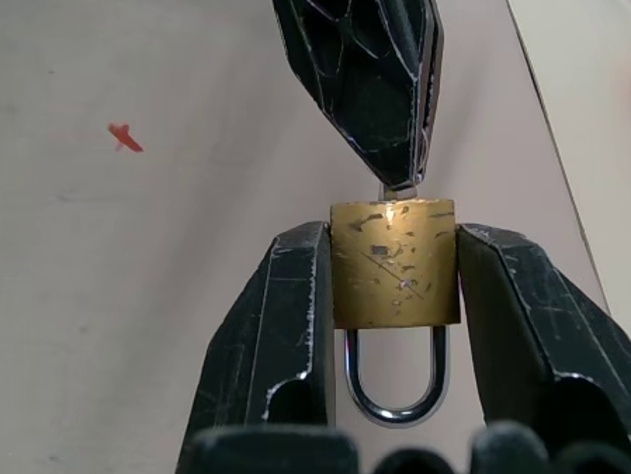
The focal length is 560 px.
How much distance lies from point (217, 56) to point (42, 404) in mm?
148

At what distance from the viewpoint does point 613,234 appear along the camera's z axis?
27.3 centimetres

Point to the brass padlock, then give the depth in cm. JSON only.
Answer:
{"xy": [394, 263], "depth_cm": 10.1}

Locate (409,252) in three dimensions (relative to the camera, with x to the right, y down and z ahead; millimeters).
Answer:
(17, 3, 100)

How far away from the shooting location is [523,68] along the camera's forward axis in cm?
29.9

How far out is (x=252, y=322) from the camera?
7.2cm

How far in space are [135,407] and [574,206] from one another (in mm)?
220

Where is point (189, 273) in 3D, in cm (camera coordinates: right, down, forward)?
(-4.5, 1.3, 20.4)

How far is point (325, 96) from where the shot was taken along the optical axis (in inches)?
3.79

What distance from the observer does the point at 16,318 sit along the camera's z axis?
182 mm

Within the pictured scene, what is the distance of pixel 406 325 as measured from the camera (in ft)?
0.335

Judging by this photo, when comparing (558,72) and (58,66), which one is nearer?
(58,66)

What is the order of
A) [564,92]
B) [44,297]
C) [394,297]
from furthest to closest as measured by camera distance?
[564,92], [44,297], [394,297]

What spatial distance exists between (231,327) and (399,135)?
4.3 centimetres

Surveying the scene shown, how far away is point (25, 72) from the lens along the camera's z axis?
210 millimetres

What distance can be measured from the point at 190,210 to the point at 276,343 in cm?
15.2

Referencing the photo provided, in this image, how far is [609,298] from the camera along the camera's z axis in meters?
0.258

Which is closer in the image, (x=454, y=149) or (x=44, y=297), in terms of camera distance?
(x=44, y=297)
